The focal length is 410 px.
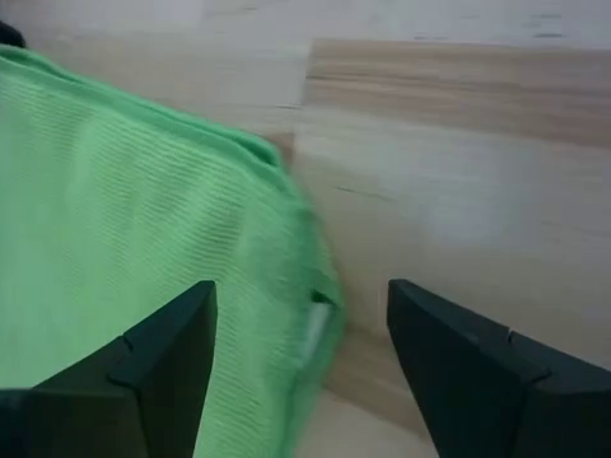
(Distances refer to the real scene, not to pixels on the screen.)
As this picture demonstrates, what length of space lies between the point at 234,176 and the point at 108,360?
0.229 feet

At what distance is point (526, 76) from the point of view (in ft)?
0.298

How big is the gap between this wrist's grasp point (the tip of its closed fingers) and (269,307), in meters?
0.017

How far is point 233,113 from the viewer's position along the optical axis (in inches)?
4.96

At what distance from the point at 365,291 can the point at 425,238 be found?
2.1 cm

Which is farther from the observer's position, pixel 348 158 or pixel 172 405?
pixel 348 158

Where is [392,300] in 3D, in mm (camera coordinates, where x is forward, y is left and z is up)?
(108, -22, -18)

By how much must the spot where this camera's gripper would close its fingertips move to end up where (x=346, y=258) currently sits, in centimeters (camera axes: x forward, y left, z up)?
(0.4, -0.9, 1.0)

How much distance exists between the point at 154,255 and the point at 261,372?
5.5 cm

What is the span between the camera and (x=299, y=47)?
11.4 centimetres

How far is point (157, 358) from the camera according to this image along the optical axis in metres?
0.063

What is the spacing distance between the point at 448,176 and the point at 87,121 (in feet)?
0.426

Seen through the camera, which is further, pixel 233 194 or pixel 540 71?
pixel 233 194

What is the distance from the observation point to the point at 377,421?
4.54 inches

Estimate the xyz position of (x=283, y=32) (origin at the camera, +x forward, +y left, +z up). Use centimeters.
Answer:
(11.5, 0.6, 5.5)

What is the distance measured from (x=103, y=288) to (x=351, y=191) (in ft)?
0.362

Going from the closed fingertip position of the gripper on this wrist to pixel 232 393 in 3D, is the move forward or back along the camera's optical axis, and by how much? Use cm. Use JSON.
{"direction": "forward", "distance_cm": 2.4}

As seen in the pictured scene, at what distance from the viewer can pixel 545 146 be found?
0.091 metres

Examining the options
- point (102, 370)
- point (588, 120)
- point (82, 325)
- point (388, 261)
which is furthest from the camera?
point (82, 325)

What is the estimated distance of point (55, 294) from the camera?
0.179 m

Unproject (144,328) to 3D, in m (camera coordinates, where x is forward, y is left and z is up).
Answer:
(0.073, 0.029, -0.018)

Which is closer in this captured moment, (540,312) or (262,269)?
(540,312)

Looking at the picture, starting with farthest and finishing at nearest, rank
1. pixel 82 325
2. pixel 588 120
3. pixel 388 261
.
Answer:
pixel 82 325 → pixel 388 261 → pixel 588 120

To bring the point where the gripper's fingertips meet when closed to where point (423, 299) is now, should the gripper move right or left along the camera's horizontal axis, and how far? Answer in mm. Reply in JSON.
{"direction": "right", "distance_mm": 24}

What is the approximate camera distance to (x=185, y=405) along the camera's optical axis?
7.6 centimetres

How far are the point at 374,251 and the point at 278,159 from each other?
37 mm

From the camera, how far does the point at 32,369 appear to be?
0.197 meters
